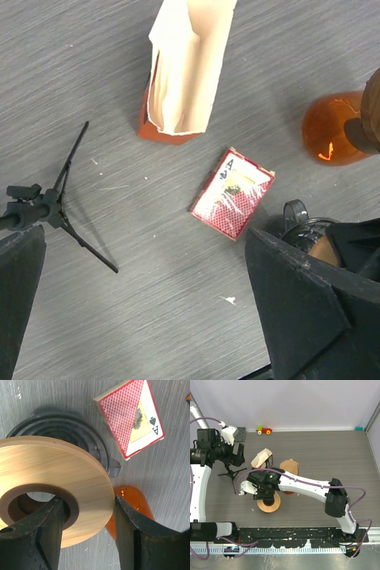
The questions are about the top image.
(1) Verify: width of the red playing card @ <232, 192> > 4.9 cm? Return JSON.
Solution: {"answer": true}
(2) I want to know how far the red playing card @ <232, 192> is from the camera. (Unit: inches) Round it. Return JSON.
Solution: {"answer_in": 16}
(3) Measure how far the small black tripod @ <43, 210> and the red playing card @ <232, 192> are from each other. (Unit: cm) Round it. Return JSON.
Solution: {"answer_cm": 22}
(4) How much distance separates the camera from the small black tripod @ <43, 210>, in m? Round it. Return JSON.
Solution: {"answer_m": 0.35}
